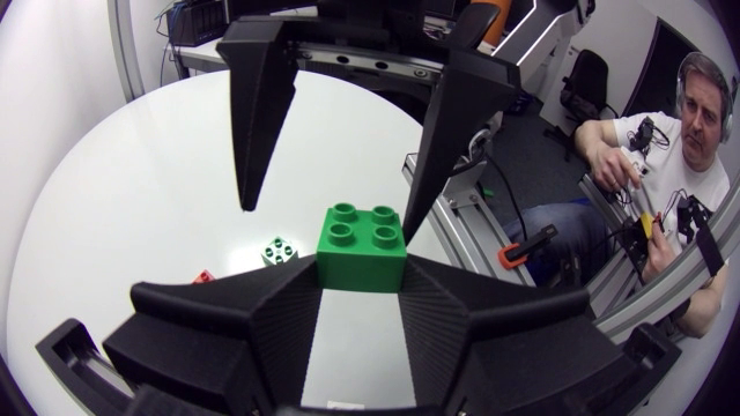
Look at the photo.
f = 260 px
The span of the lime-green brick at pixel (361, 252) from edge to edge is 1.3 inches.
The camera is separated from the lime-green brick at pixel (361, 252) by 3.6 inches.
